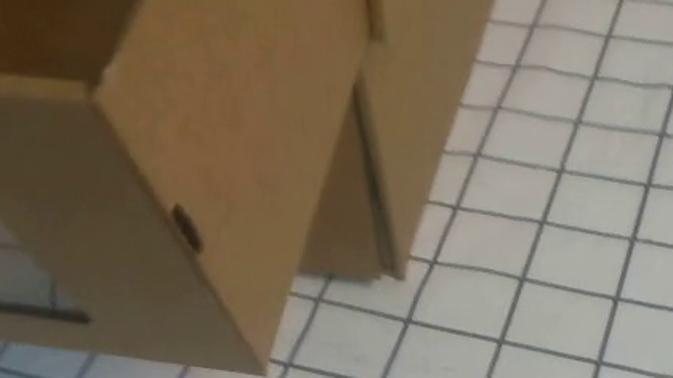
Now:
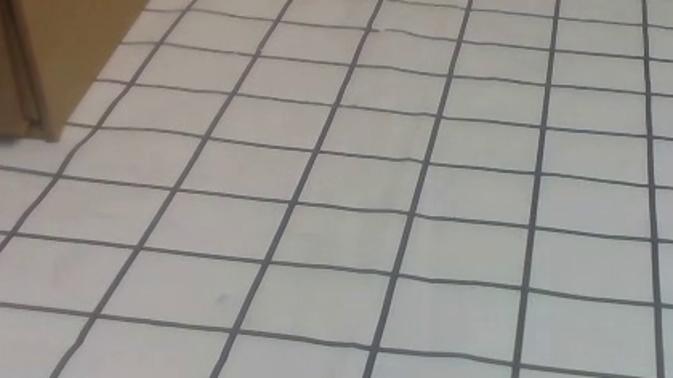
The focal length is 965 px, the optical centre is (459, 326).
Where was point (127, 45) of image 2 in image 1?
[449, 155]
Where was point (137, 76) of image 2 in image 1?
[460, 198]
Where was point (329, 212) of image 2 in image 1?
[629, 376]
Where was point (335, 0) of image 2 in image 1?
[631, 92]
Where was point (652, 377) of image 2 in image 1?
out of view
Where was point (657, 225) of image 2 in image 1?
out of view
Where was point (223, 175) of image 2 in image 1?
[539, 328]
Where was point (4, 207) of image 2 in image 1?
[371, 355]
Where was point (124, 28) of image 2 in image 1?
[446, 139]
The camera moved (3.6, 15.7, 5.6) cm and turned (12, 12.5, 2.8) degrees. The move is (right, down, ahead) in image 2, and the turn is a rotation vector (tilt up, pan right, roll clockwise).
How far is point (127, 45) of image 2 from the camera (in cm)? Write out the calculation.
Same point in image 1: (449, 155)
Lens distortion: small
Corrected for the turn = (449, 155) rotated by (-12, -12.5, -2.8) degrees = (232, 364)
Disparity in y = 364 - 45 = 319 px
Pixels from centre = 364 - 326 = 38 px
Depth = (focal length × move down - pixels from centre × move ahead) / disparity = (965 × 15.7 - 38 × 5.6) / 319 = (15150.5 - 212.8) / 319 = 14937.7 / 319 = 46.8 cm
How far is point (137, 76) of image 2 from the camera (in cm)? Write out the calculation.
Same point in image 1: (460, 198)
Lens distortion: small
Corrected for the turn = (460, 198) rotated by (-12, -12.5, -2.8) degrees = (245, 406)
Disparity in y = 406 - 76 = 330 px
Pixels from centre = 406 - 326 = 80 px
Depth = (focal length × move down - pixels from centre × move ahead) / disparity = (965 × 15.7 - 80 × 5.6) / 330 = (15150.5 - 448) / 330 = 14702.5 / 330 = 44.6 cm
